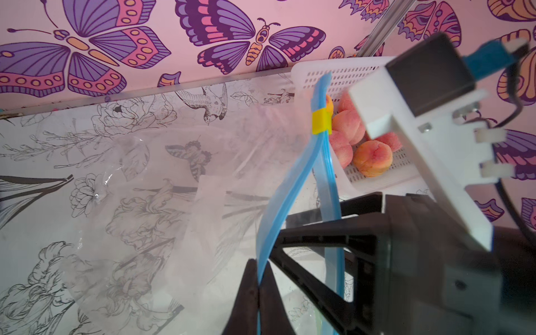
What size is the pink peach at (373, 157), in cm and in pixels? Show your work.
Physical size ≈ 6.6 cm
Opposite edges: (362, 144), (384, 171)
Apparent size = √((384 − 362)² + (171 − 144)²) = 35 px
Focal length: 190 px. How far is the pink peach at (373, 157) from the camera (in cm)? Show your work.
Depth = focal length × physical size / apparent size = 190 × 6.6 / 35 = 35.8 cm
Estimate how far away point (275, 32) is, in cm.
42.8
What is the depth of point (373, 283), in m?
0.087
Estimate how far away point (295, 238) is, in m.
0.122
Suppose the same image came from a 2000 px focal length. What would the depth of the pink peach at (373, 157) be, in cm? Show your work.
Depth = focal length × physical size / apparent size = 2000 × 6.6 / 35 = 377.1 cm
